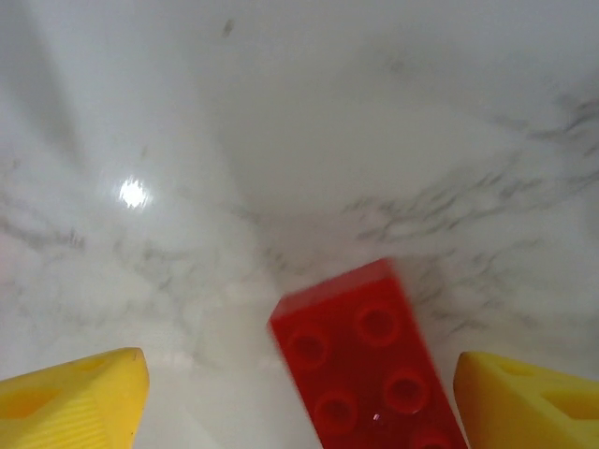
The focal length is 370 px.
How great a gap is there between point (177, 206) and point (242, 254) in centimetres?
2.3

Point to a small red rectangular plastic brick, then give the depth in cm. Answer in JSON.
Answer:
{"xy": [374, 364], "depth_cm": 7.7}

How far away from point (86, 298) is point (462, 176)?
0.372 ft

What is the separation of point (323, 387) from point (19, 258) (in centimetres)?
10.1

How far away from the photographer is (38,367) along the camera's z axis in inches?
4.64

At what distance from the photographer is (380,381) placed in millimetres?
77

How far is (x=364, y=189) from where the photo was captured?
96mm

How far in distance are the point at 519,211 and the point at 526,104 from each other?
26 millimetres

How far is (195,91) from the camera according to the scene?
98mm

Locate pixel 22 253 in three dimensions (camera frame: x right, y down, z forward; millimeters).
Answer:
(-86, 8, 113)

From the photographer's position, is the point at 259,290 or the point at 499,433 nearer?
the point at 499,433

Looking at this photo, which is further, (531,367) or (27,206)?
(27,206)

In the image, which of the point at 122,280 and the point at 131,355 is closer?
the point at 131,355

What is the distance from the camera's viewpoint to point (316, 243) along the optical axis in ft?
0.33

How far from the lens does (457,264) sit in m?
0.10

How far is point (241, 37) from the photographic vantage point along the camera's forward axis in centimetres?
9.5

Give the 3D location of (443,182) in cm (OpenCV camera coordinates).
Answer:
(3.6, -1.1, 9.3)

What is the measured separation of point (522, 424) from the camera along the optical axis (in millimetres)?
66
